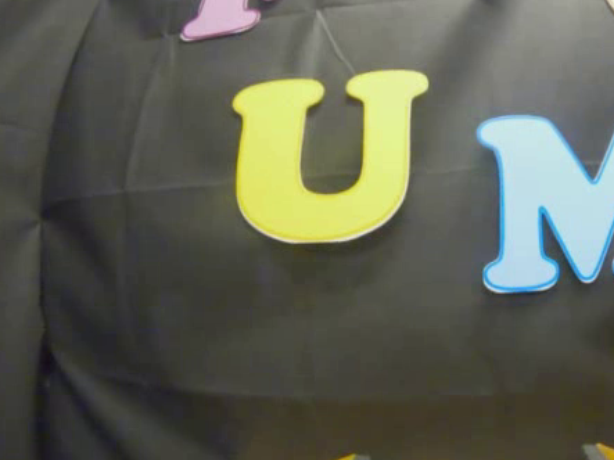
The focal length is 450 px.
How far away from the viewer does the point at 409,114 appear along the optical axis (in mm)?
774

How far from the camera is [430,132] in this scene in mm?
762

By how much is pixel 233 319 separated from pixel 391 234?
1.105ft

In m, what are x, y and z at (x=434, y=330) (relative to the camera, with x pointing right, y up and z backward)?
(0.214, -0.197, -0.720)

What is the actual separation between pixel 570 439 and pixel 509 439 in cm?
12.4

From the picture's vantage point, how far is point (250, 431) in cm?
77.4

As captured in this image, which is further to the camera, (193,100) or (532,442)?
(193,100)

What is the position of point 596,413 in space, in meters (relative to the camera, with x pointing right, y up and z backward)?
(0.514, -0.396, -0.625)

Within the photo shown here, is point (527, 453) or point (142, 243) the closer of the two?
point (527, 453)

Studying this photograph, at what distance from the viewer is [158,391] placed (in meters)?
0.82

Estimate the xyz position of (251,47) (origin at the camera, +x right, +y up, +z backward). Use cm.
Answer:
(-14.6, 42.5, -86.4)

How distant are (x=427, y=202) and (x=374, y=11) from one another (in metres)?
0.48

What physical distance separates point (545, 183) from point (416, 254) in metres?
0.27

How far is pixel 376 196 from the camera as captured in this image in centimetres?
76.5

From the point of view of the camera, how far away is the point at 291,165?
0.80 metres

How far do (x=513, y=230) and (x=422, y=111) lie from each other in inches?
11.83

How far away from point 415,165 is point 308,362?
1.440 ft

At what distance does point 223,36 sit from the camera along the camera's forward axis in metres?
0.88

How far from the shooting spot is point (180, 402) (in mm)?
809

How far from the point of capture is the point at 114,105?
920 mm

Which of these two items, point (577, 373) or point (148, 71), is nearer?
point (577, 373)
